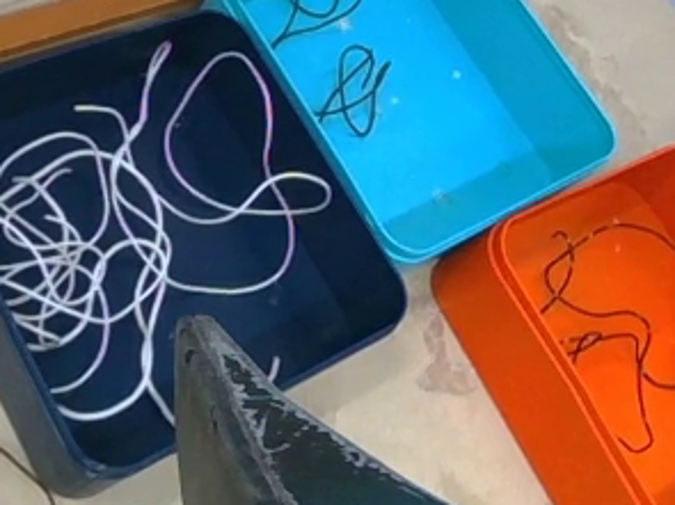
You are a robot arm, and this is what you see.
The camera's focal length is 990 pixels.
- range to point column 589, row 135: 60.7 cm
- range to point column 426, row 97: 61.9 cm
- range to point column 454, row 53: 64.4 cm
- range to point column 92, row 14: 49.9 cm
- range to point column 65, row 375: 44.2 cm
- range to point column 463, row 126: 62.3 cm
